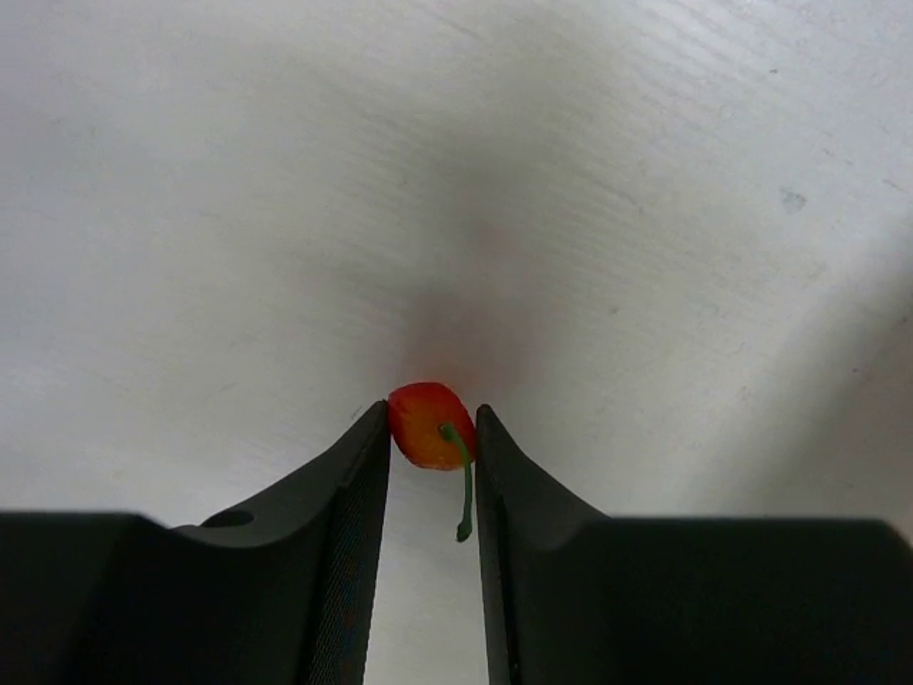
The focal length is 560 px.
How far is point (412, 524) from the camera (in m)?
0.18
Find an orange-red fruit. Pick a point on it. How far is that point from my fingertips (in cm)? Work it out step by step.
Where the fingertips would meet: at (433, 413), depth ≈ 14.9 cm
Orange-red fruit: at (422, 407), depth ≈ 13.8 cm
Forward = object depth - fingertip depth = 13.8 - 14.9 = -1.1 cm
Right of the fingertips ≈ -0.2 cm
Down from the fingertips ≈ -0.3 cm
Straight-line distance = sqrt(forward^2 + right^2 + down^2) = sqrt((-1.1)^2 + (-0.2)^2 + (-0.3)^2) = 1.2 cm
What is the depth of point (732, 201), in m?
0.12
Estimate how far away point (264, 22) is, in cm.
11.0
